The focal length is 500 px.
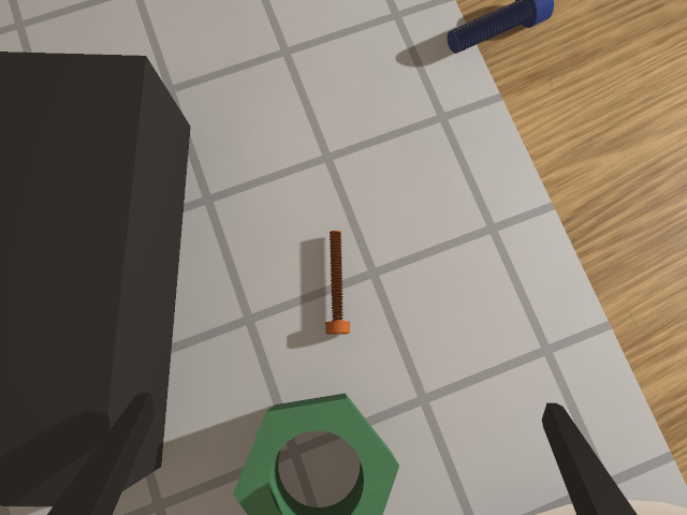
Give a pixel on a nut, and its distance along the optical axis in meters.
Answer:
(322, 415), 0.135 meters

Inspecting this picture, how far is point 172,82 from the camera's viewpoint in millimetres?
175

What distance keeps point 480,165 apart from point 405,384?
0.078 m

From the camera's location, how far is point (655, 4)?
18.5 cm

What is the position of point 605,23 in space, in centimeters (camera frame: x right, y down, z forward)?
(9.6, -8.6, 18.3)

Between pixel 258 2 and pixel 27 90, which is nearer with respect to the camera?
pixel 27 90

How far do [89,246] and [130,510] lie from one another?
8.2 cm

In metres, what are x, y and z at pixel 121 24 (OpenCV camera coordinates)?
(-0.080, -0.084, 0.179)

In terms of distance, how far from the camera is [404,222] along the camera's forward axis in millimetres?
167

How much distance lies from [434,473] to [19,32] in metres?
0.206

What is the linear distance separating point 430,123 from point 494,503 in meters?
0.124

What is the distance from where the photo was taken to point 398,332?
0.160 m

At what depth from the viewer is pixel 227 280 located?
16.2 centimetres

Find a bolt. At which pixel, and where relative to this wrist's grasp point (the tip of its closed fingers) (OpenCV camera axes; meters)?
(336, 288), offset (-0.003, -0.023, 0.046)

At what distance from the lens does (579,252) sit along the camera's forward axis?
0.166 metres

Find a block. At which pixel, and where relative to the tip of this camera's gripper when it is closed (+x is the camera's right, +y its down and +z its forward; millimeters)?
(84, 261), offset (-64, -32, 11)

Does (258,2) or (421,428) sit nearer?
(421,428)

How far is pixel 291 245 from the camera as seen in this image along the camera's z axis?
164mm

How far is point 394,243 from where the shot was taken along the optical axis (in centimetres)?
16.5
